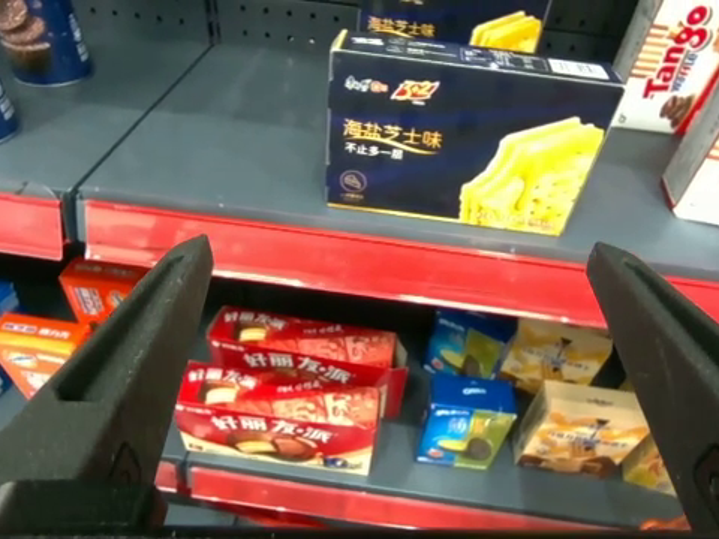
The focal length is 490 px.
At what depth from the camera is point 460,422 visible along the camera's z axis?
1.590ft

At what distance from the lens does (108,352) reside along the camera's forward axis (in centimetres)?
8.3

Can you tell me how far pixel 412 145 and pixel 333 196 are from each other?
2.23 inches

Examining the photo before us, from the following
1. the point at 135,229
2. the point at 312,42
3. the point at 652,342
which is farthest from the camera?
the point at 312,42

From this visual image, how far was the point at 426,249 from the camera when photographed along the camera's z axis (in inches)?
10.76

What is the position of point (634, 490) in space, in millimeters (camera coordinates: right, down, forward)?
(306, 246, 539)

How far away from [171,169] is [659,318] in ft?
0.958

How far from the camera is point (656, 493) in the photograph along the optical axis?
0.543 m

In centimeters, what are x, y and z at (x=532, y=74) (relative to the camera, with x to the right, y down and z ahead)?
(8.1, -9.2, 22.9)

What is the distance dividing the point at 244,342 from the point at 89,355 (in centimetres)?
45.7

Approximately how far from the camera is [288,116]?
37.5 cm

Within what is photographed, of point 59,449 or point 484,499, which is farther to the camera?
point 484,499

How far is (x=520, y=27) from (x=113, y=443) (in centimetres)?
38.8

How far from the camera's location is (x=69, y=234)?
0.303 m

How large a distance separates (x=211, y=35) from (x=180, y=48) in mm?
33

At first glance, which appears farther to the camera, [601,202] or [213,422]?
[213,422]

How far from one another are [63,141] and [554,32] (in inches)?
15.63

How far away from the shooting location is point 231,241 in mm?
285

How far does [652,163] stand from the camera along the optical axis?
355 millimetres

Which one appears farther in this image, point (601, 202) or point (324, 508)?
point (324, 508)

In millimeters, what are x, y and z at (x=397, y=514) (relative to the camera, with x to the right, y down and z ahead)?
(42, 266, 534)

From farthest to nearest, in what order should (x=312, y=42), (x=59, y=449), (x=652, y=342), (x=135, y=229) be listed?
(x=312, y=42) → (x=135, y=229) → (x=652, y=342) → (x=59, y=449)

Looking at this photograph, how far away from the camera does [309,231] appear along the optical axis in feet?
0.913
